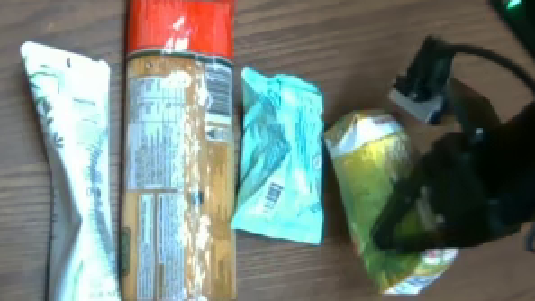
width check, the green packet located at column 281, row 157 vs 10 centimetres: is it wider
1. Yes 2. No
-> 2
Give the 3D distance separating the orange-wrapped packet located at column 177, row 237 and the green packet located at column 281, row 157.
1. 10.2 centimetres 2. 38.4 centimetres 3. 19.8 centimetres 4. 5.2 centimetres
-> 1
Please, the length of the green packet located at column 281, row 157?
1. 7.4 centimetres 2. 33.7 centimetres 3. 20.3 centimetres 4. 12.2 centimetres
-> 4
